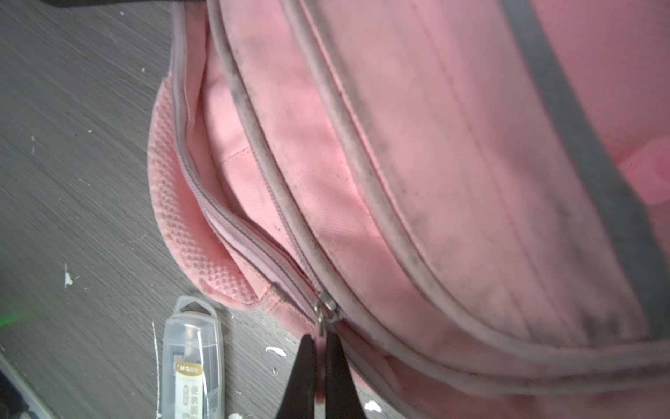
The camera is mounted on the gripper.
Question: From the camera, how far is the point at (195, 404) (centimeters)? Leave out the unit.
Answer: 16.6

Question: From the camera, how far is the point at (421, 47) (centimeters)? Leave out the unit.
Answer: 7.4

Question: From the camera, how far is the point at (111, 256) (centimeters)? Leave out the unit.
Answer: 20.7

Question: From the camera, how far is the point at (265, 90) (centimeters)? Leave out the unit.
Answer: 8.9

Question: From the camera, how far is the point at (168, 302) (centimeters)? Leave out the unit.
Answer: 19.4

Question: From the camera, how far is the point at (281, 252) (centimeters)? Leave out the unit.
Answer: 9.8

